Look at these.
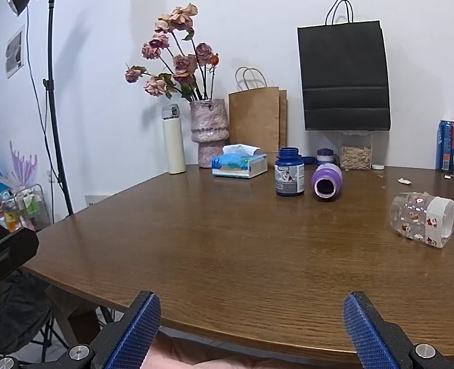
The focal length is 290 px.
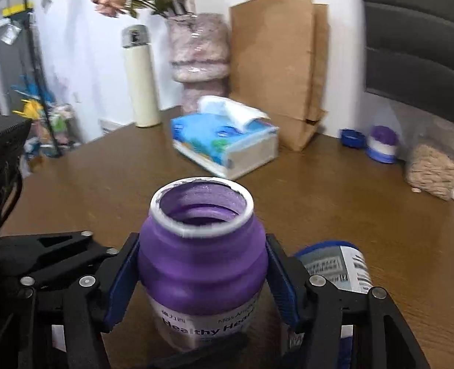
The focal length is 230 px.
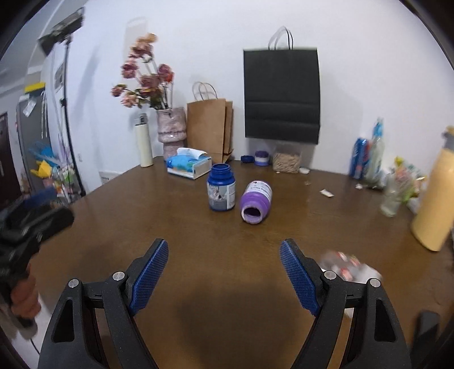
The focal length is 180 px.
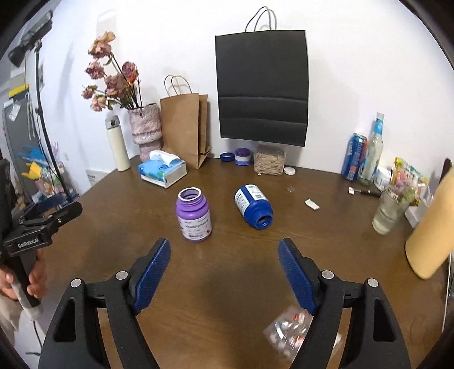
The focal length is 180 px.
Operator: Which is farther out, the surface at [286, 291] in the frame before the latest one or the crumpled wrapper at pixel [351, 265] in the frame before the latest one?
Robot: the surface at [286, 291] in the frame before the latest one
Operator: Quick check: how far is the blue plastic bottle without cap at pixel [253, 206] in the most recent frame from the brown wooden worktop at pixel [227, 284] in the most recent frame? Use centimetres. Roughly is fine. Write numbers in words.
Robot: sixteen centimetres
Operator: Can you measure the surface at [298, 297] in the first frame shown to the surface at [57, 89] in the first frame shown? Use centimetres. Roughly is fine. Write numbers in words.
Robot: one hundred seventy-two centimetres
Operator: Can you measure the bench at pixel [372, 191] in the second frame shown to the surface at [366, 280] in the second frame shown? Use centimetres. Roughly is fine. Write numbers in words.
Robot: nineteen centimetres
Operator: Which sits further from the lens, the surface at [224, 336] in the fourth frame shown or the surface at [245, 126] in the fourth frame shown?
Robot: the surface at [245, 126] in the fourth frame shown
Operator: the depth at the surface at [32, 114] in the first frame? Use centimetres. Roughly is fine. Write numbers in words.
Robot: one hundred fifty-eight centimetres
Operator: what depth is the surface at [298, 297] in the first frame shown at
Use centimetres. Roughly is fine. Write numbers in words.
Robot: twenty-six centimetres
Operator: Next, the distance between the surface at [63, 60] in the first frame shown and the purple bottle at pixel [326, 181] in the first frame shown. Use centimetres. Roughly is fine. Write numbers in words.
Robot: one hundred fifty-eight centimetres
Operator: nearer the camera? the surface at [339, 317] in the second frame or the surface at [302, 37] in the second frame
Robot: the surface at [339, 317] in the second frame
